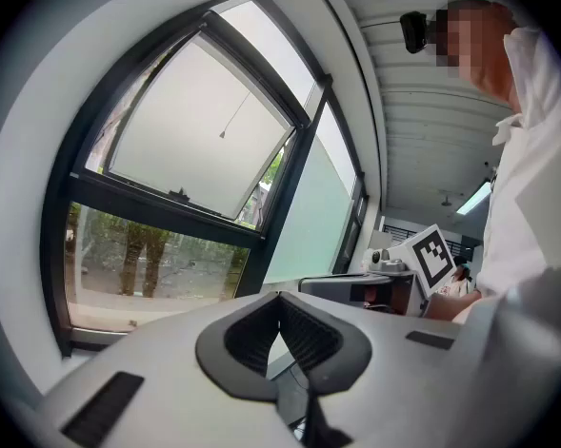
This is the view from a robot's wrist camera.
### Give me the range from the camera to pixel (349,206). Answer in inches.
about 87.1in

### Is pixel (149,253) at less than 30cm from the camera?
no

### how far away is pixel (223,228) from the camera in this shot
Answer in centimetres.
about 60.2cm

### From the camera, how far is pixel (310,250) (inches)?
about 57.7in

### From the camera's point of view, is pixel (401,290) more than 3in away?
yes

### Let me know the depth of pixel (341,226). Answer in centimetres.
about 211.5cm

